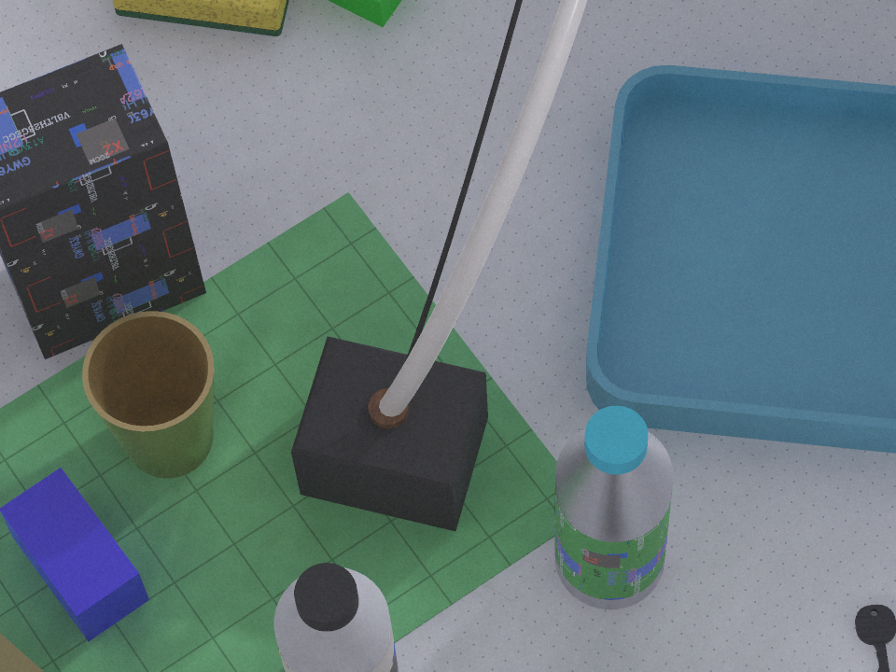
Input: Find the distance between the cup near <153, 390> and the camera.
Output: 1.49 m
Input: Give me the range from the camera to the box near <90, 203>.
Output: 1.39 m
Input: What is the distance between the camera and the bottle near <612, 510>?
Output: 1.33 m
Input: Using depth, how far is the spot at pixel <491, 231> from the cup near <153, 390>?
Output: 0.23 m
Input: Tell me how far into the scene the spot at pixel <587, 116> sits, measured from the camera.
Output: 1.57 m
